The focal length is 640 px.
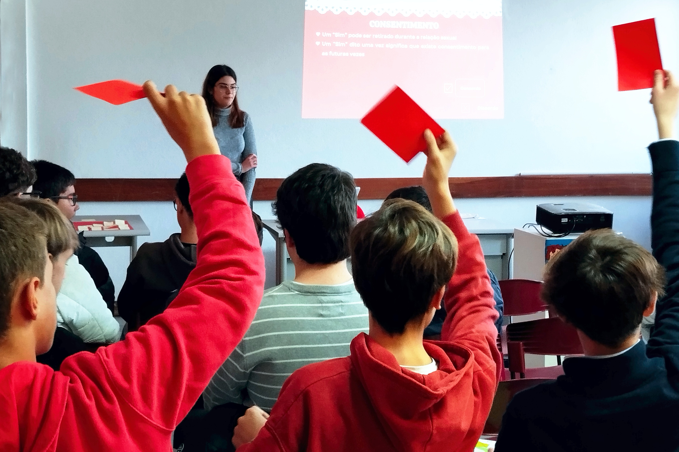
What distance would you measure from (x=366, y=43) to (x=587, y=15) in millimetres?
1804

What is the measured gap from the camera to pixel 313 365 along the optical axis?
3.03 ft

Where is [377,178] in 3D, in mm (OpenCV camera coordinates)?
(289, -355, 4770)

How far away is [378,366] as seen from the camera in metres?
0.86

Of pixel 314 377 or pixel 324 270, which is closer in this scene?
pixel 314 377

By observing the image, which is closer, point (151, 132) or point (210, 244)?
point (210, 244)

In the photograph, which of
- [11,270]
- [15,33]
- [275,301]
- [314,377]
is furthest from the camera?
[15,33]

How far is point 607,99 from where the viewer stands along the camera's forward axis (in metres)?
5.03

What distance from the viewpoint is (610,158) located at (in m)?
5.10

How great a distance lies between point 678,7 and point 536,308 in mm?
3938

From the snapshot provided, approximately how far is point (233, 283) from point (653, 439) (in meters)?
0.65

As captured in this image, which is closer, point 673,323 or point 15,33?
point 673,323

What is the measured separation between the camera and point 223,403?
1342mm

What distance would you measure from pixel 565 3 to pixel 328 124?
2087 millimetres

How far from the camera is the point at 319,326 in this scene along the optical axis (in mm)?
1279

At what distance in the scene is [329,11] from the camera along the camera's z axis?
4.50 meters

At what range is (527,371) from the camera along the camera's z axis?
225 cm

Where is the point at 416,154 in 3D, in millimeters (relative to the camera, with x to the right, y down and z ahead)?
(127, -119, 1049)

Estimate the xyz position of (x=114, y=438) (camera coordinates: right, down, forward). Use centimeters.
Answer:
(-25, 24, 71)

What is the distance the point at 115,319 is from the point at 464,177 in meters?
3.44

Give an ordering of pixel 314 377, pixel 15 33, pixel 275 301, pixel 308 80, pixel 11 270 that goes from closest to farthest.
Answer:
pixel 11 270
pixel 314 377
pixel 275 301
pixel 15 33
pixel 308 80

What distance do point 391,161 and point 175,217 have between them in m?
1.65

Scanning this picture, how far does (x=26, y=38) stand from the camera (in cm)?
407
